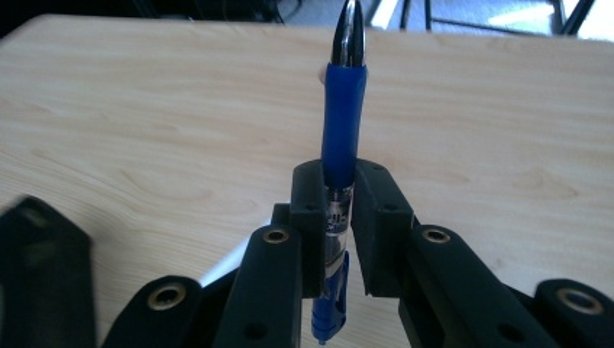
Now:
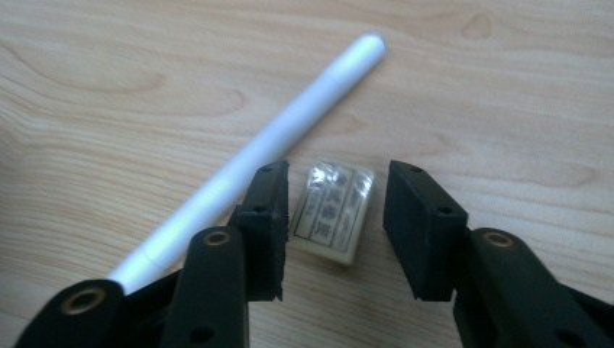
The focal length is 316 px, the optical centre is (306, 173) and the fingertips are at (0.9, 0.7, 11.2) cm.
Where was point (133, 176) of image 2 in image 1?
[191, 248]
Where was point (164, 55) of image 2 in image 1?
[212, 179]
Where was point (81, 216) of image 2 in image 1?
[161, 271]
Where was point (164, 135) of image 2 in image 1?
[208, 225]
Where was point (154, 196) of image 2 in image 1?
[202, 259]
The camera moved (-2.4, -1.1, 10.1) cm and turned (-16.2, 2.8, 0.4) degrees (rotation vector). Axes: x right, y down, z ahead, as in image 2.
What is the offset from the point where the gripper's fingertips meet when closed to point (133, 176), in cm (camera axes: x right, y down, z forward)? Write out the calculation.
In image 1: (191, 248)
Lens distortion: small
With the camera's turn undone = (191, 248) rotated by (16.2, -2.8, -0.4) degrees = (177, 159)
Shift in x = 177 - 133 = 44 px
Pixels from centre = 177 - 306 = -129 px
Depth = (focal length * move right - pixels from centre * move ahead) / shift = (316 * (-2.4) - (-129) * 10.1) / 44 = (-758.4 - (-1302.9)) / 44 = 544.5 / 44 = 12.4 cm
Right of the camera = (x - centre x) * depth / focal length = (133 - 306) * 12.4 / 316 = -6.8 cm
Down from the camera = (y - centre y) * depth / focal length = (176 - 173) * 12.4 / 316 = 0.1 cm
From the fingertips = (right, down, depth) - fingertips = (-6.8, 0.1, 12.4) - (0.9, 0.7, 11.2) = (-7.7, -0.6, 1.2) cm
Would the fingertips close on that exact spot? no
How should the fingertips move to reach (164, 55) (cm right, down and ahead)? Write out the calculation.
In image 1: (212, 179)
Lens distortion: small
With the camera's turn undone = (212, 179) rotated by (16.2, -2.8, -0.4) degrees = (191, 88)
Shift in y = 88 - 55 = 33 px
Pixels from centre = 88 - 173 = -85 px
Depth = (focal length * move down - pixels from centre * move ahead) / shift = (316 * (-1.1) - (-85) * 10.1) / 33 = (-347.6 - (-858.5)) / 33 = 510.9 / 33 = 15.5 cm
Right of the camera = (x - centre x) * depth / focal length = (164 - 306) * 15.5 / 316 = -7.0 cm
Down from the camera = (y - centre y) * depth / focal length = (55 - 173) * 15.5 / 316 = -5.8 cm
From the fingertips = (right, down, depth) - fingertips = (-7.0, -5.8, 15.5) - (0.9, 0.7, 11.2) = (-7.9, -6.5, 4.3) cm
Would the fingertips close on that exact spot? no
